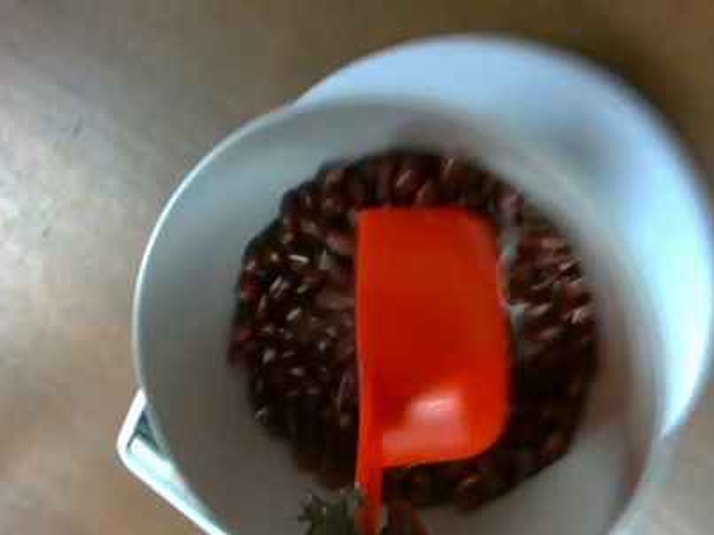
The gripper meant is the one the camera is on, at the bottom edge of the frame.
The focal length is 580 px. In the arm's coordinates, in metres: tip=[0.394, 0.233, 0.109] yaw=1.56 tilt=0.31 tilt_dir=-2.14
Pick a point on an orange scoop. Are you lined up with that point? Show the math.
Orange scoop: pixel (431, 325)
Spot straight below the gripper: (466, 333)
Offset right in the image: about 0.003 m
Offset up in the image: about 0.028 m
Image right, in the arm's axes = (cos(yaw), sin(yaw)) = (cos(1.56), sin(1.56)) = (0.011, 1.000)
Image up, in the arm's axes = (-sin(yaw), cos(yaw)) = (-1.000, 0.011)
Move = offset right * image right + offset up * image up = 0.003 * (0.011, 1.000) + 0.028 * (-1.000, 0.011) = (-0.028, 0.003) m
New position = tip + move = (0.394, 0.233) + (-0.028, 0.003) = (0.366, 0.236) m
Length of the move = sqrt((-0.028)^2 + 0.003^2) = 0.028 m
Lined up (within 0.02 m)? 0.028 >= 0.02, so no
